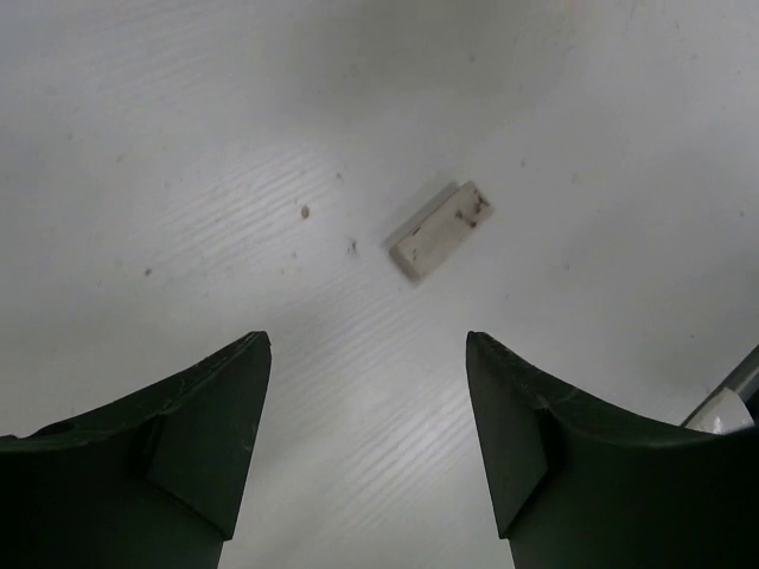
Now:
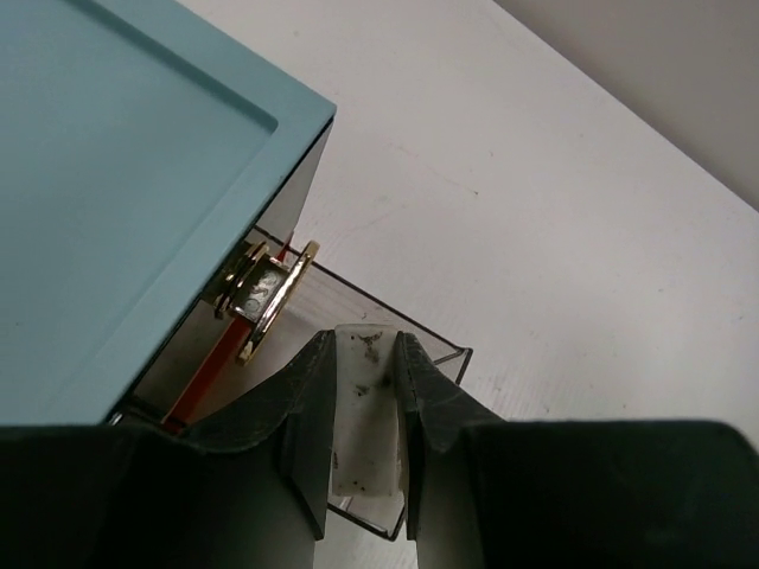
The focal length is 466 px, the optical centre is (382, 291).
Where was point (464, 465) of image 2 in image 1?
on the gripper
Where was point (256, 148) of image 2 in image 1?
out of view
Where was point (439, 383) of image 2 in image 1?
on the gripper
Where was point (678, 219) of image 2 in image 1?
out of view
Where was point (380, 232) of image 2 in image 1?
out of view
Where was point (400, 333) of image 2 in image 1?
on the gripper
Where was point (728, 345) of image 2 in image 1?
out of view
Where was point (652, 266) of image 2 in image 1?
out of view
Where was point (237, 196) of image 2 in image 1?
out of view
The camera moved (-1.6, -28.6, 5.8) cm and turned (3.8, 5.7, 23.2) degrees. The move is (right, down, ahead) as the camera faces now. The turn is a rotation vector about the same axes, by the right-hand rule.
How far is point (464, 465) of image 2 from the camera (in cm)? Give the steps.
Same point in image 1: it moves with the camera, so can't triangulate
Depth ≈ 4.2 cm
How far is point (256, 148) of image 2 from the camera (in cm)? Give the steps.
Same point in image 1: out of view, so can't triangulate
Depth ≈ 10.6 cm
